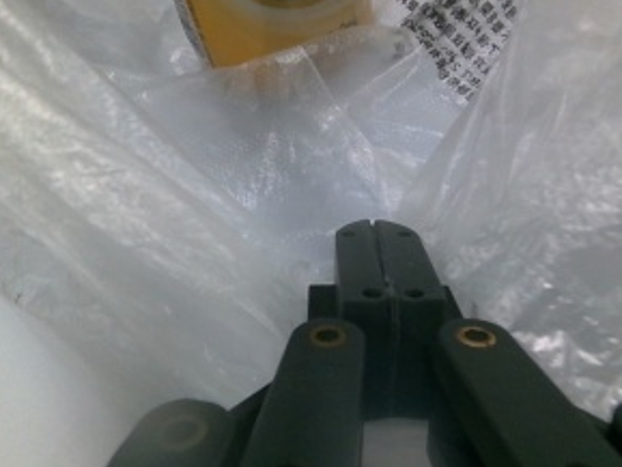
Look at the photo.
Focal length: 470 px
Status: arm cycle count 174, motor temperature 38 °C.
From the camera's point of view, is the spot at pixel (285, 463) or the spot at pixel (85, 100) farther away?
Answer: the spot at pixel (85, 100)
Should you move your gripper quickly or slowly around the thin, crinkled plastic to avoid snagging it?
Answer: Slowly
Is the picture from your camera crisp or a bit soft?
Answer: It's a bit soft and hazy, without much fine detail.
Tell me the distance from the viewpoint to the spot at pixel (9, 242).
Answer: roughly 13.6 cm
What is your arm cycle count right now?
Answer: My arm cycle count is 174.
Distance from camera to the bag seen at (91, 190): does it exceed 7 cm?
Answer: yep
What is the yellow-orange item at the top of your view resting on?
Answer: Clear, crinkled plastic
